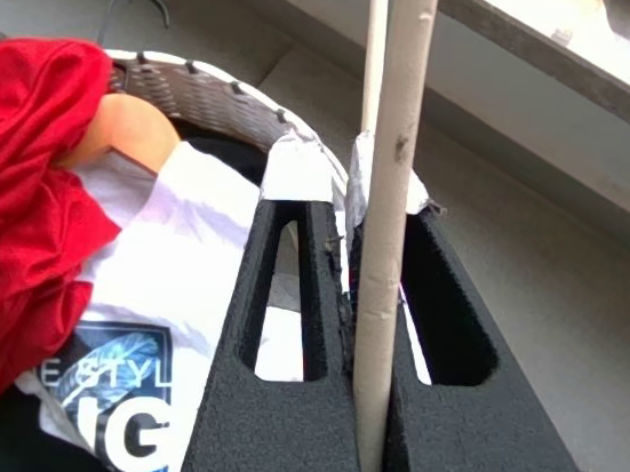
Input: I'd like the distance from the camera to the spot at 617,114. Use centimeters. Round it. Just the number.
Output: 63
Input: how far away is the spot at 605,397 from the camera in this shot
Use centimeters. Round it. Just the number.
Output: 81
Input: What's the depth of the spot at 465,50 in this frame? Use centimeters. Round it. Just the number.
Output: 70
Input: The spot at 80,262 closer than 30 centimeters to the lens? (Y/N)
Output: N.
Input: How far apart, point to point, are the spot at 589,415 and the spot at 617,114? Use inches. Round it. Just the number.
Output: 13
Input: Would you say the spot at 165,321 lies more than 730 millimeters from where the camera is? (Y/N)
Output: N.
